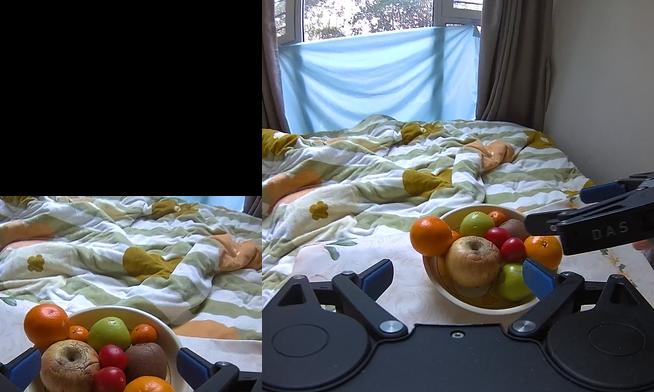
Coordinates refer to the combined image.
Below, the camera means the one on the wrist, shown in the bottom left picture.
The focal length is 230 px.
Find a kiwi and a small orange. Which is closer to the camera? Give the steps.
Kiwi: at (145, 361), depth ~ 24.2 cm
Small orange: at (143, 334), depth ~ 27.6 cm
Depths: 24.2 < 27.6
Answer: kiwi
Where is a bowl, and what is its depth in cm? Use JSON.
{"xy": [168, 330], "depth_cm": 27.7}
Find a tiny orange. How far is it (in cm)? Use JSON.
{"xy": [78, 334], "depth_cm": 28.6}
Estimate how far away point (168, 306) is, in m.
0.510
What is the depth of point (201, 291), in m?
0.576
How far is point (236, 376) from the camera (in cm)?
7.7
